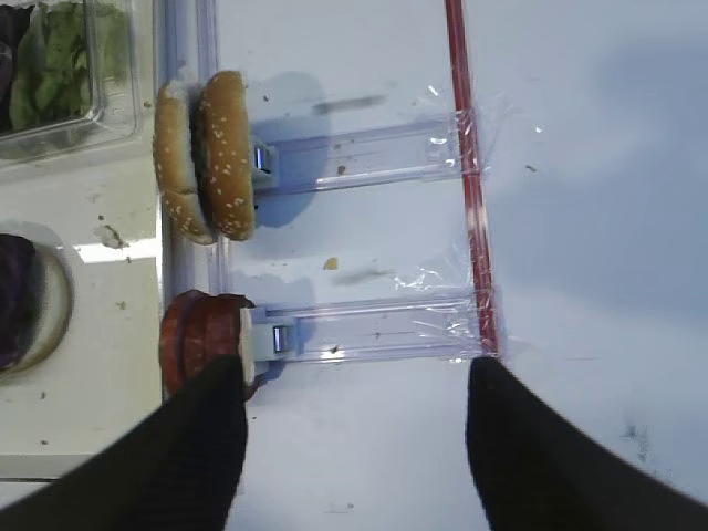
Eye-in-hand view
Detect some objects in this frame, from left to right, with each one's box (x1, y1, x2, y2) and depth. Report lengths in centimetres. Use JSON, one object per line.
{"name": "clear plastic container", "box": [0, 0, 140, 169], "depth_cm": 37.1}
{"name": "purple vegetable slice", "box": [0, 235, 35, 369], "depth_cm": 34.4}
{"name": "sesame burger bun", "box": [3, 244, 72, 374], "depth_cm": 35.5}
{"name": "green lettuce", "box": [9, 1, 127, 131], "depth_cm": 36.4}
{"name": "sesame burger bun", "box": [153, 81, 216, 246], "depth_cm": 26.1}
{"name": "clear plastic container", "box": [156, 0, 493, 362], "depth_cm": 33.3}
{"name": "brown burger patty", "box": [159, 290, 208, 394], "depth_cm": 28.4}
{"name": "sesame burger bun", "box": [200, 71, 256, 241], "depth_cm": 26.7}
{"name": "brown burger patty", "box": [205, 294, 254, 361], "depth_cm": 28.6}

